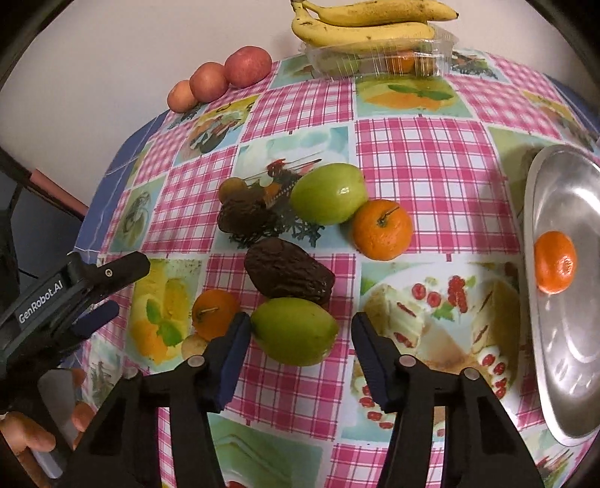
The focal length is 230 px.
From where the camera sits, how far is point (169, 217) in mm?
234

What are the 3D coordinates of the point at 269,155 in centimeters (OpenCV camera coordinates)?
(-2.8, -9.6, 20.2)

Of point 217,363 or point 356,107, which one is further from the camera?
point 356,107

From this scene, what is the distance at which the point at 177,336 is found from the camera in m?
0.175

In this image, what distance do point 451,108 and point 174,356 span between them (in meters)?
0.342

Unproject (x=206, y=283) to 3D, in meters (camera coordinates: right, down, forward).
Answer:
(-0.077, 0.021, 0.182)

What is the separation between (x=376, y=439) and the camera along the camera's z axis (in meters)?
0.101

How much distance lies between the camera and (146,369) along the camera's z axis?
0.579ft

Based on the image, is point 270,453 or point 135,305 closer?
point 270,453

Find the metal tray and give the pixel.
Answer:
[563, 375]

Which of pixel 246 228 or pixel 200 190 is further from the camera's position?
pixel 200 190

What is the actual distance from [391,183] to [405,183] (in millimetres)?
11

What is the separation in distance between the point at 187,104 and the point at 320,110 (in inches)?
11.97

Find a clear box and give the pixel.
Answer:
(375, 60)

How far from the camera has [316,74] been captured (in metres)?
0.244

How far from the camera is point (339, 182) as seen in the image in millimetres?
129

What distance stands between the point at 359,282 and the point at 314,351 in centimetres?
5.3

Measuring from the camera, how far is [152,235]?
23.7 cm

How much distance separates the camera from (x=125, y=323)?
0.210 meters
